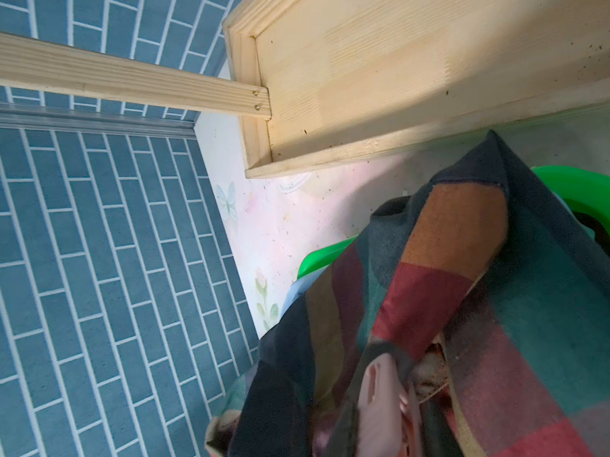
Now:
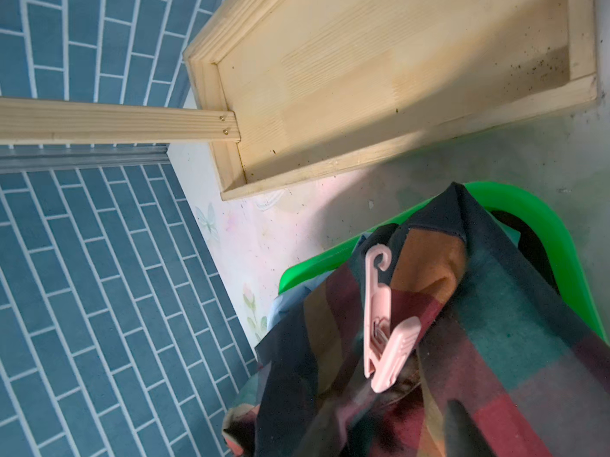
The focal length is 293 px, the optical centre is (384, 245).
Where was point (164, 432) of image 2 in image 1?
[162, 410]
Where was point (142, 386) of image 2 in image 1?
[145, 361]
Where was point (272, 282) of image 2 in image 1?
[287, 269]
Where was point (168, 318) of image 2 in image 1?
[177, 295]
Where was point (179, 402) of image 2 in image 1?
[180, 381]
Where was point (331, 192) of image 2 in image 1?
[361, 179]
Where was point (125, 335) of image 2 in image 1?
[133, 307]
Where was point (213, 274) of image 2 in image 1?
[227, 255]
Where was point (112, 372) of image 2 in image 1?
[116, 342]
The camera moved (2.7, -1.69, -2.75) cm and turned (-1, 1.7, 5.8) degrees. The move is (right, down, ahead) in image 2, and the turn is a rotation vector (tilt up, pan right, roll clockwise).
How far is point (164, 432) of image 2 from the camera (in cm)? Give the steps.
In image 1: (162, 410)
Lens distortion: small, but non-square pixels can throw off triangulation
Depth ≈ 64.3 cm
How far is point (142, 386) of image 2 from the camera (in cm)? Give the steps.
In image 1: (145, 361)
Lens distortion: small, but non-square pixels can throw off triangulation
Depth ≈ 64.0 cm
